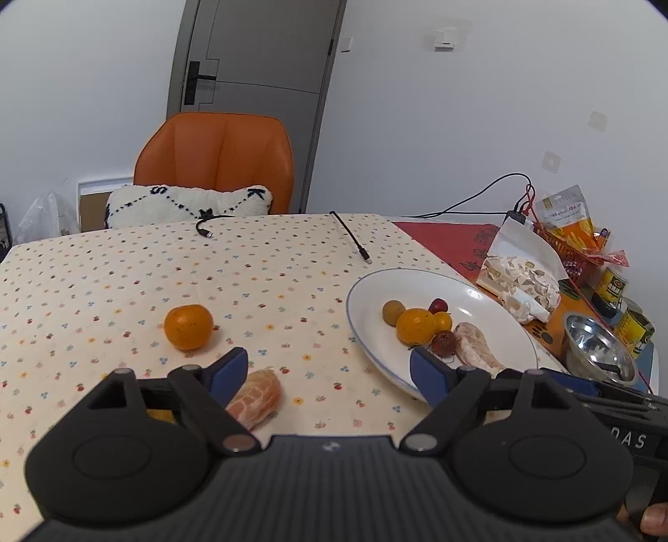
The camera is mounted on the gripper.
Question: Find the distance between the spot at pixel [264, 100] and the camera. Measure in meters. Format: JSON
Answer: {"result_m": 1.46}

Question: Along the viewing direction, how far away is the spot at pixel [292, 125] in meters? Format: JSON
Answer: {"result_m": 1.62}

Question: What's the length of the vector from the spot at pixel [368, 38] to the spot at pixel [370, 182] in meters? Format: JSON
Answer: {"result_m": 0.79}

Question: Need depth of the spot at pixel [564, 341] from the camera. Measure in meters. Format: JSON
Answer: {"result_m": 0.31}

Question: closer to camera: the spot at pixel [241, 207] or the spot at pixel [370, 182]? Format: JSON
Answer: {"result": "spot at pixel [241, 207]"}

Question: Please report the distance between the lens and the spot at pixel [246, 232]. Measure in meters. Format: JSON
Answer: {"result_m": 0.47}

